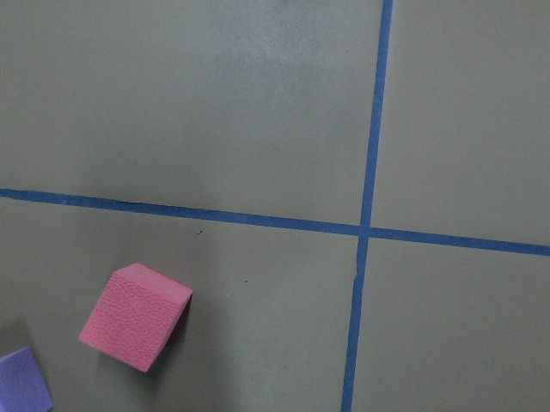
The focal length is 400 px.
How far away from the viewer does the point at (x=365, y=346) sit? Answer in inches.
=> 15.0 in
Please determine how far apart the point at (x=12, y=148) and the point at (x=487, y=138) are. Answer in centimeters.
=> 45.7 cm
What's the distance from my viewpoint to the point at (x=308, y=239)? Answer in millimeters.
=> 382 mm
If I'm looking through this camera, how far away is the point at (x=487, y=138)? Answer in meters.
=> 0.394 m
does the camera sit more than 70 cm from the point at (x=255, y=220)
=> no
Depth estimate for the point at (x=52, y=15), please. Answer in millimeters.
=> 376 mm
